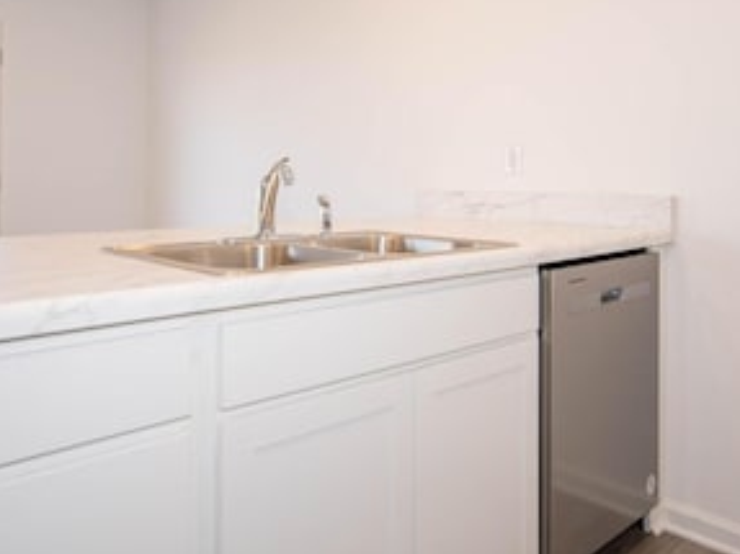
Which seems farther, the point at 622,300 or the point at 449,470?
the point at 622,300

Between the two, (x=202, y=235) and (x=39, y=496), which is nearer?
(x=39, y=496)

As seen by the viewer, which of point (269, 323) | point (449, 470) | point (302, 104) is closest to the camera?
point (269, 323)

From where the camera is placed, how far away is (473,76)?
2603 mm

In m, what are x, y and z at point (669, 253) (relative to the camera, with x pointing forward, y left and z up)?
(2.10, -0.92, 0.09)

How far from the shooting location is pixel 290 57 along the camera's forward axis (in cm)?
353

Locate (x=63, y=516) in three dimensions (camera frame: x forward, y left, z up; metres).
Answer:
(0.95, 0.42, -0.31)

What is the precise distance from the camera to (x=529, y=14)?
7.76 feet

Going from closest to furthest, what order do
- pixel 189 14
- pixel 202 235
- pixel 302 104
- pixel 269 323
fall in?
1. pixel 269 323
2. pixel 202 235
3. pixel 302 104
4. pixel 189 14

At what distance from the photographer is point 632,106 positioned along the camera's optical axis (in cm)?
212

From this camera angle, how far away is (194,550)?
3.60 ft

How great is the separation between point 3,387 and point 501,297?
41.2 inches

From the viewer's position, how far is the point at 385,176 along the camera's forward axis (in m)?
3.08

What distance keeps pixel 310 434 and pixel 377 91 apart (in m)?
2.17

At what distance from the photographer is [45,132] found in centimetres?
445

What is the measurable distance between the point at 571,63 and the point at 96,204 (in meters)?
3.68

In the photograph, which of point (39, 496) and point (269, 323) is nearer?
point (39, 496)

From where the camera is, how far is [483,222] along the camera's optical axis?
2463mm

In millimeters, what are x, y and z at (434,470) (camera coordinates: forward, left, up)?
(1467, -132, -388)

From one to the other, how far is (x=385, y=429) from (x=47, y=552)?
2.04 ft

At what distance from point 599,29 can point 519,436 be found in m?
1.37

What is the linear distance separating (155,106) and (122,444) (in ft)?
13.9

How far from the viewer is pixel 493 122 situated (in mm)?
2546
